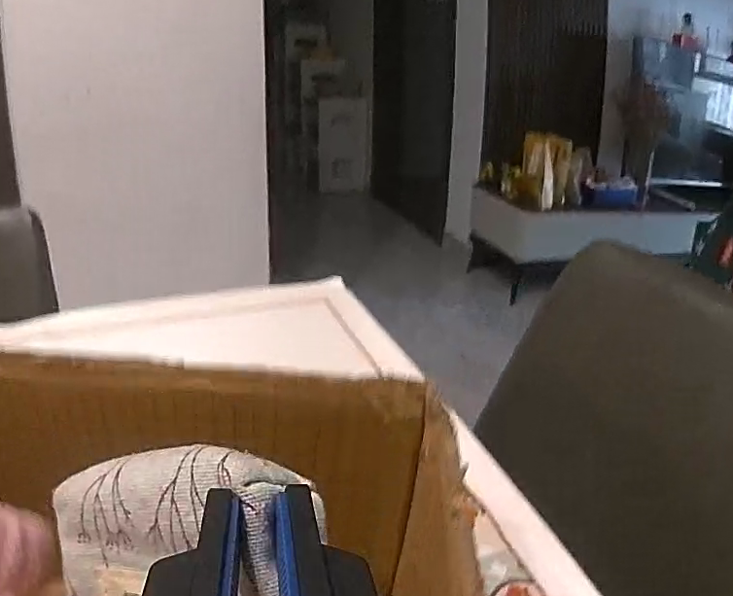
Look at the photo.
Input: Is pixel [520, 327] more distant from the camera than 200 inches? Reply YES or NO.
Output: NO
Input: Which has more distance from the camera: the grey fabric pouch at pixel [179, 484] or pixel [194, 433]?
Output: Pixel [194, 433]
Input: distance from camera to pixel [679, 433]? I need it in inches.
Output: 13.7 inches
Input: Based on this photo, what's the distance between the grey fabric pouch at pixel [179, 484] and pixel [520, 327]? I need it in inches.
Output: 83.8 inches
Input: What is the Euclidean distance between pixel [115, 141] and pixel [261, 415]? I need it in inches.
Output: 47.3 inches
Input: Which one is farther, camera-wise: pixel [512, 400] or pixel [149, 31]?
Output: Pixel [149, 31]
Input: ok so pixel [115, 141] and pixel [261, 415], which one is further away from the camera in this shot
Output: Pixel [115, 141]
